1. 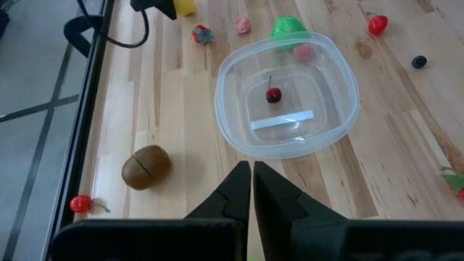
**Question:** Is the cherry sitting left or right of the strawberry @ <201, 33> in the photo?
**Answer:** right

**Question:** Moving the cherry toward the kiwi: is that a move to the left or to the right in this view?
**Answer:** left

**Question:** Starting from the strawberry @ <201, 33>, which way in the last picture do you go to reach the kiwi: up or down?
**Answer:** down

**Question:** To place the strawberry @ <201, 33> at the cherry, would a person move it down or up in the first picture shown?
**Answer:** down

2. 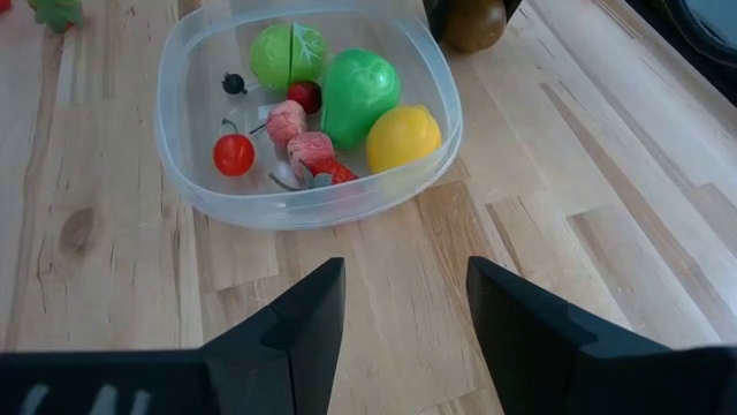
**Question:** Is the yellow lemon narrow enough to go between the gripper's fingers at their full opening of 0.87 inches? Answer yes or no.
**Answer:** no

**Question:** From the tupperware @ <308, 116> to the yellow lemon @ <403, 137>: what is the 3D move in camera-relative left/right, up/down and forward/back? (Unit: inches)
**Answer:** 2.4 inches right; 0.9 inches down; 1.6 inches back

